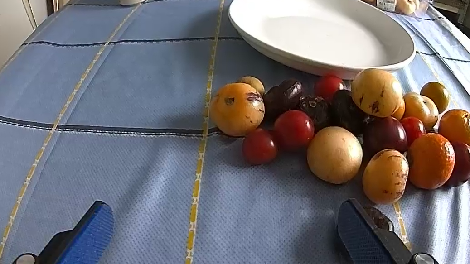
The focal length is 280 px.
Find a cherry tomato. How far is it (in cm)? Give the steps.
Position in the image: (292, 127)
Edges: (275, 136), (313, 123)
Size in the image = sqrt((313 - 275)^2 + (136 - 123)^2) = 40 px
Actual size ≈ 3.1 cm
Depth = focal length * actual size / size in the image = 280 * 3.1 / 40 = 21.7 cm
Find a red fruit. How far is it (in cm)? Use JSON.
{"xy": [327, 86], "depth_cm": 25.2}
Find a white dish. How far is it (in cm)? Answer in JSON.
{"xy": [312, 31], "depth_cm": 36.8}
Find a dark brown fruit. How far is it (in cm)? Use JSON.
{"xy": [282, 98], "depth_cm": 23.2}
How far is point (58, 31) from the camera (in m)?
0.400
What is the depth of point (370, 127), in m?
0.207
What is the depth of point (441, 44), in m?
0.385
